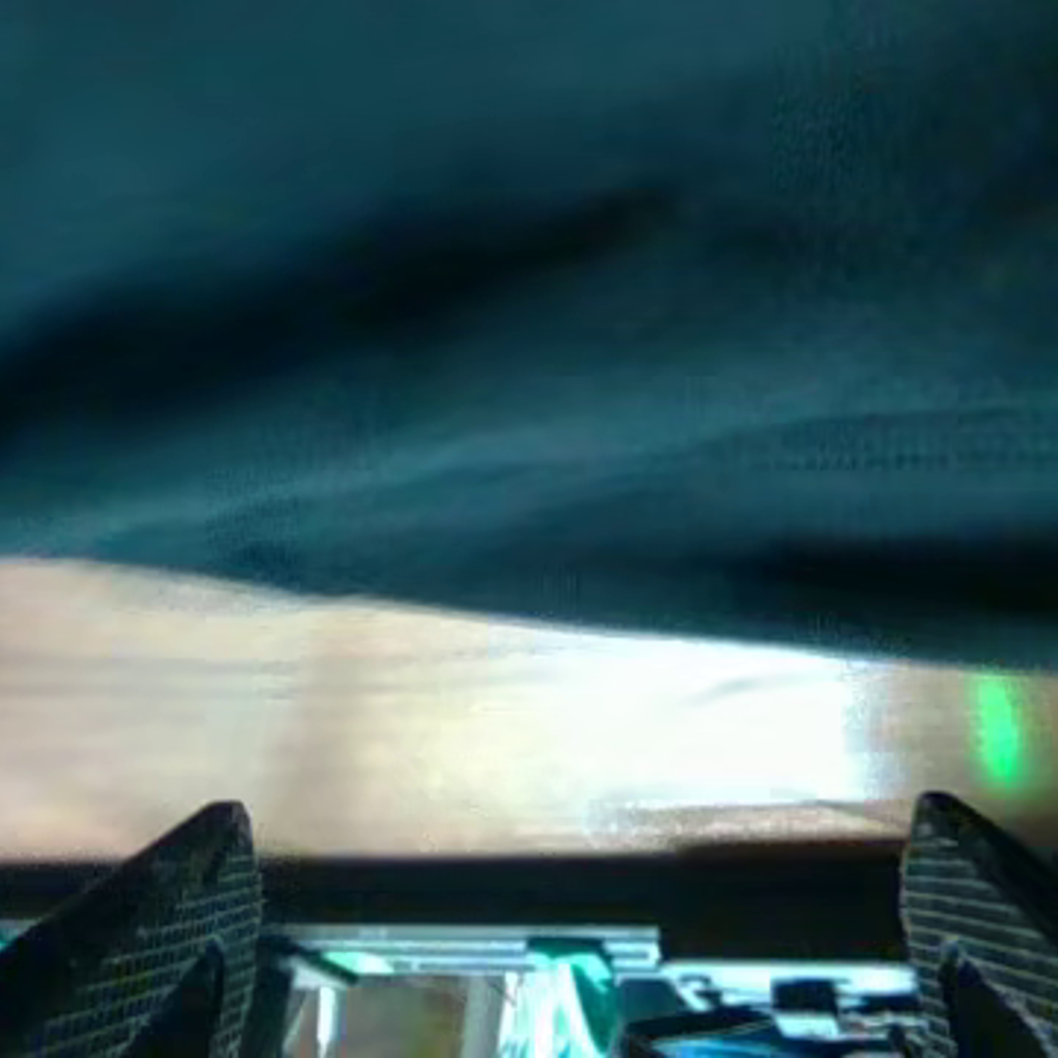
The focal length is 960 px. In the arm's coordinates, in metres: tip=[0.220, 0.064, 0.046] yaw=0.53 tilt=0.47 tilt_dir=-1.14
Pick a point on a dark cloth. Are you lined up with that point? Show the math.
Dark cloth: pixel (924, 327)
Going straight down, the gripper lands at: (597, 448)
Offset right in the image ≈ 0.037 m
Offset up in the image ≈ 0.024 m
Image right, in the arm's axes = (cos(yaw), sin(yaw)) = (cos(0.53), sin(0.53)) = (0.863, 0.506)
Image up, in the arm's axes = (-sin(yaw), cos(yaw)) = (-0.506, 0.863)
Move = offset right * image right + offset up * image up = 0.037 * (0.863, 0.506) + 0.024 * (-0.506, 0.863) = (0.020, 0.039) m
New position = tip + move = (0.220, 0.064) + (0.020, 0.039) = (0.240, 0.103) m
Distance to move = sqrt(0.020^2 + 0.039^2) = 0.044 m
Lined up (within 0.02 m)? 0.044 >= 0.02, so no
